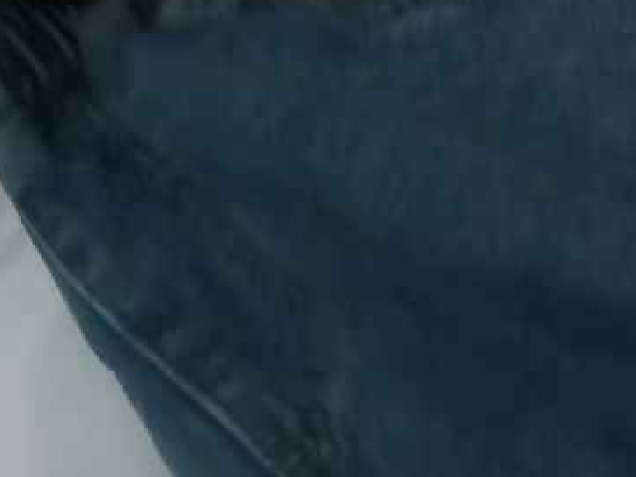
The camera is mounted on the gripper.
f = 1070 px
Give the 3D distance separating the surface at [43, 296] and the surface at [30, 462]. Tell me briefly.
Around 2 inches.

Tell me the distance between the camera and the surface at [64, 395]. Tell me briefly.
About 11 inches from the camera.

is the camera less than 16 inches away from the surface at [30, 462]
Yes.

